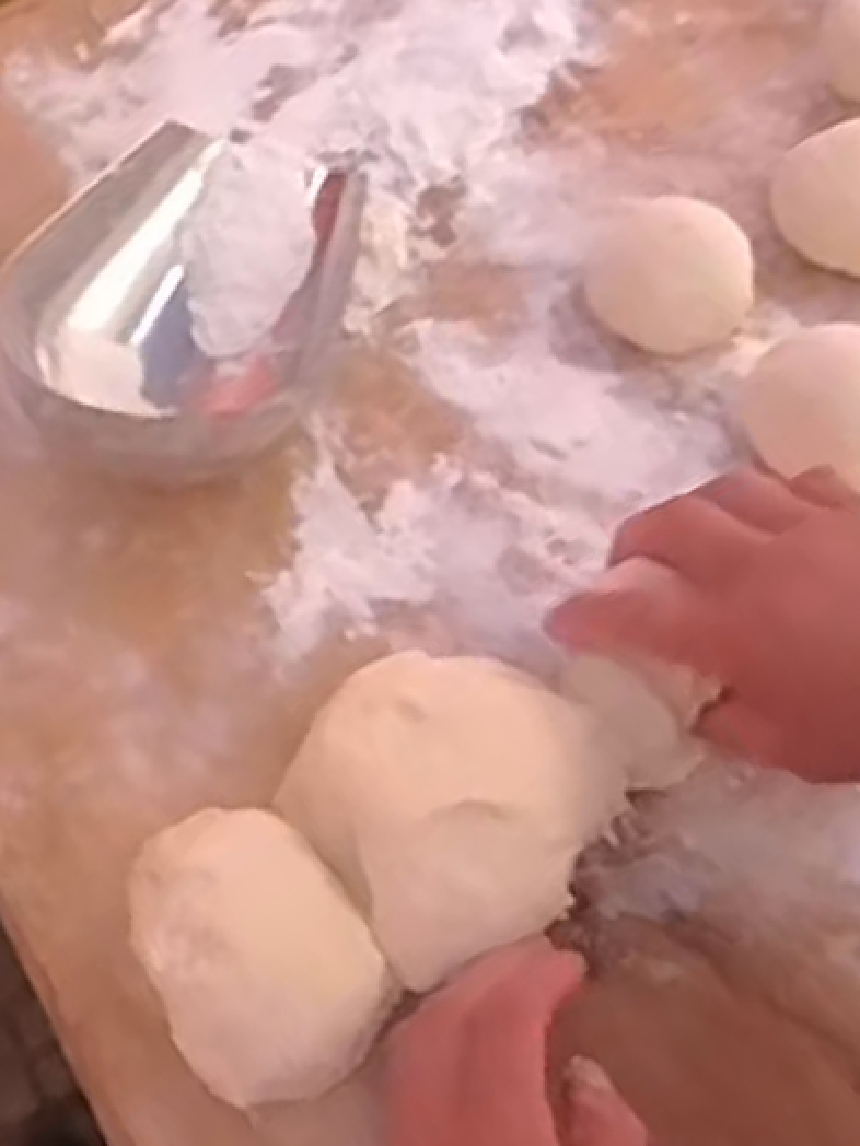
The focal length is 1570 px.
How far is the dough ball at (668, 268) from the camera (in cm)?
62.6
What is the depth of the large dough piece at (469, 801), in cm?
53.2
